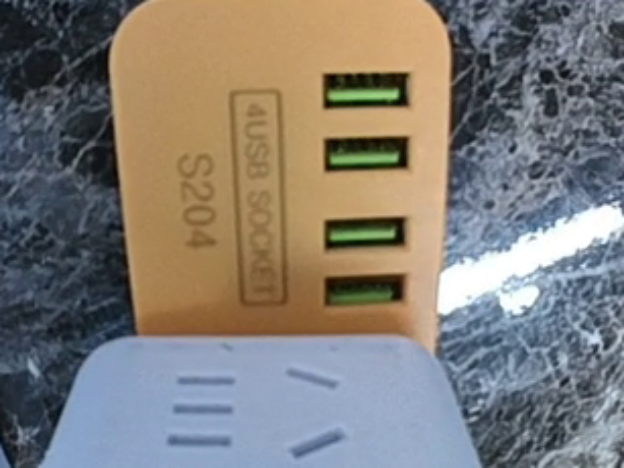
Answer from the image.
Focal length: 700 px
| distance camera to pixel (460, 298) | 14.7 cm |
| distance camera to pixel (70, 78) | 12.1 cm |
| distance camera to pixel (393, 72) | 9.5 cm |
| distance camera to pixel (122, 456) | 7.6 cm |
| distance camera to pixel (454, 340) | 15.0 cm |
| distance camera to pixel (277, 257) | 10.4 cm |
